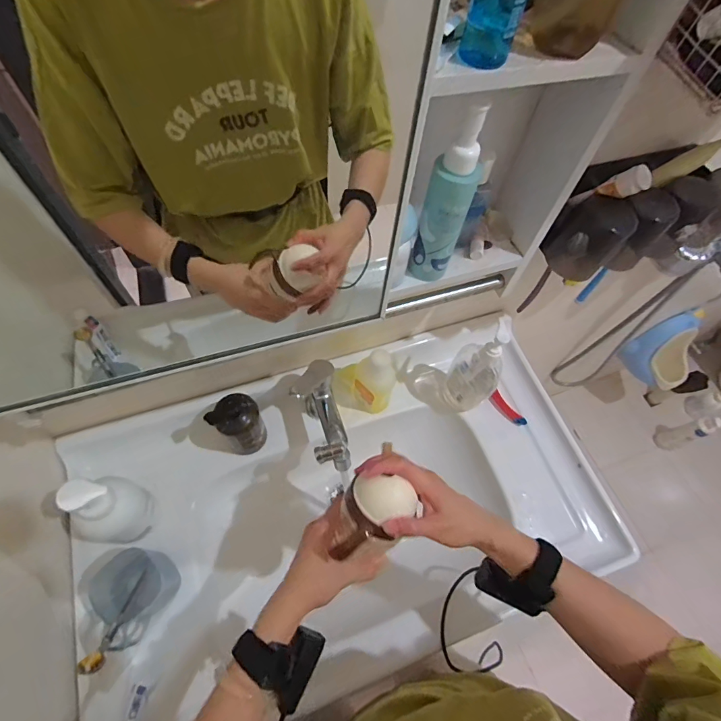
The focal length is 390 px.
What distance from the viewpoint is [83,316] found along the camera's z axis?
29.72 inches

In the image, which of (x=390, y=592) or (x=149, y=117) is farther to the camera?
(x=390, y=592)

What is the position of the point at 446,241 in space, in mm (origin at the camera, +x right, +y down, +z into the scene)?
(86, -119, 391)

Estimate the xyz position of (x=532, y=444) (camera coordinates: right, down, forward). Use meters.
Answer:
(0.307, 0.149, 0.700)

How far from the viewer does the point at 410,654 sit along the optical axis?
546 millimetres

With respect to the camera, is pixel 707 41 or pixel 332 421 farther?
pixel 332 421

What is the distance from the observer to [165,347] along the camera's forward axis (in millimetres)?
765

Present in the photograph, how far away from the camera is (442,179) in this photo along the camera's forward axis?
342mm

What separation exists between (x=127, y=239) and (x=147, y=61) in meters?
0.242

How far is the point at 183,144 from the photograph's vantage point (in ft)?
1.884

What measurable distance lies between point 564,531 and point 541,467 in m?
0.104

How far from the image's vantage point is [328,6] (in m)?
0.519

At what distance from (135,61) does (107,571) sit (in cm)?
65.2

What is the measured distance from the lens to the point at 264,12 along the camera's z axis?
0.495 m

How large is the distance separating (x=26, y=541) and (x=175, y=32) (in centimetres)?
66.2

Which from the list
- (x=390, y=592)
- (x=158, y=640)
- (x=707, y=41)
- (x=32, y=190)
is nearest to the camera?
(x=707, y=41)

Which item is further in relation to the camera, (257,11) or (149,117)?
(149,117)

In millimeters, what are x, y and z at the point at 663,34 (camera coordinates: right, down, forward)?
(219, -236, 283)

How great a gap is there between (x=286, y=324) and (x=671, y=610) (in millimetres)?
1507

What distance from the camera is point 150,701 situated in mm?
501

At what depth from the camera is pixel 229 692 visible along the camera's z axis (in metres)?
0.351

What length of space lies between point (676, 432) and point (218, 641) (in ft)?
5.726

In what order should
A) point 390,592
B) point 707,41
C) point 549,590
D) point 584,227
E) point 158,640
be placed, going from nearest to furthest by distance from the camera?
point 707,41 → point 549,590 → point 584,227 → point 158,640 → point 390,592
